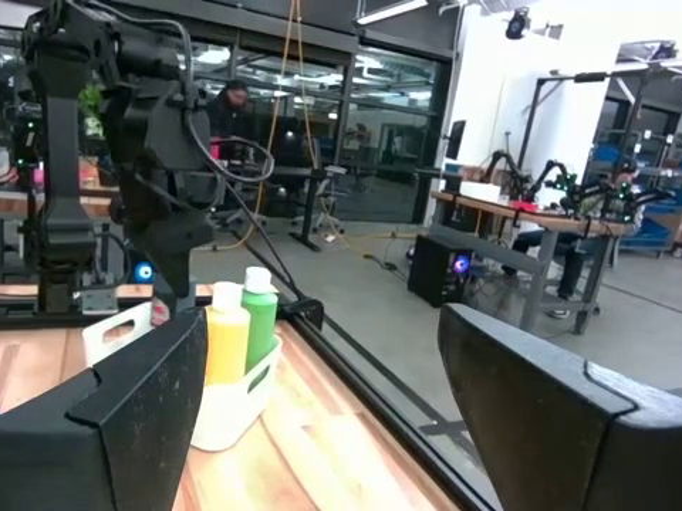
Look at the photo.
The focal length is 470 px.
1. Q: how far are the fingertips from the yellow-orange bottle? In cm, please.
33.6 cm.
